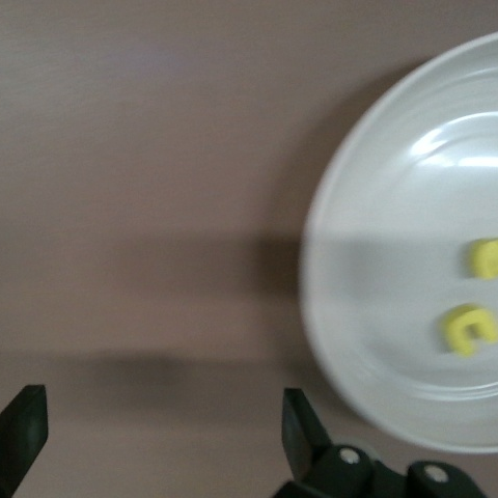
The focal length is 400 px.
What's the spacing between the jaw tips and the plate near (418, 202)? Answer: 15.0 cm
